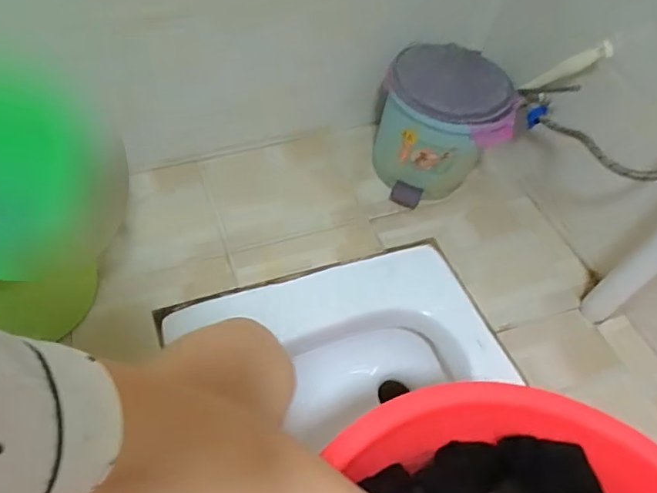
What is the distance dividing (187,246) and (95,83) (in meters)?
0.494

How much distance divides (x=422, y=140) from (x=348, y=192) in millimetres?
190

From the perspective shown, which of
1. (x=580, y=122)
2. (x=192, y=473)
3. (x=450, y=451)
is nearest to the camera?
(x=192, y=473)

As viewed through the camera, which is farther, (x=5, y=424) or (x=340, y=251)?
(x=340, y=251)

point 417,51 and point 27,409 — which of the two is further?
point 417,51

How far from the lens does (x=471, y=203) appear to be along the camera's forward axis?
114.3 centimetres

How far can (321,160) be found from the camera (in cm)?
114.0

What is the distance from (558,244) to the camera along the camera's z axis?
1075 mm

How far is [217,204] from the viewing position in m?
1.039

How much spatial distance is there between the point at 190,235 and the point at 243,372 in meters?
0.683

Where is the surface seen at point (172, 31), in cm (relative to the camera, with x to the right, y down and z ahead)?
(-33.0, -45.5, 105.7)

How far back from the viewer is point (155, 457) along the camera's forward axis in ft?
0.900

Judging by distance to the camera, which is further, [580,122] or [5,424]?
[580,122]

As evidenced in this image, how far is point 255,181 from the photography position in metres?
1.080

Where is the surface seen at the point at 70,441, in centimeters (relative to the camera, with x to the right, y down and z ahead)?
(-12.0, 9.1, 23.2)

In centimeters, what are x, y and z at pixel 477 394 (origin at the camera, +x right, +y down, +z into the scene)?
(18.5, 18.8, 69.5)

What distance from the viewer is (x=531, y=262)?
1.064 m

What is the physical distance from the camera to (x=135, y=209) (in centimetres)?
99.0

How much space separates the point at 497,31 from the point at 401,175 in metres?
0.371

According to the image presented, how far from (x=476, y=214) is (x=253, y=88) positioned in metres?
0.593

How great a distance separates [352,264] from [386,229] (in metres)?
0.119

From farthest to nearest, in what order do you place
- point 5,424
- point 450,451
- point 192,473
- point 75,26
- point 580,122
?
point 580,122, point 75,26, point 450,451, point 192,473, point 5,424

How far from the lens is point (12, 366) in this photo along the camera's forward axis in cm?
22.0
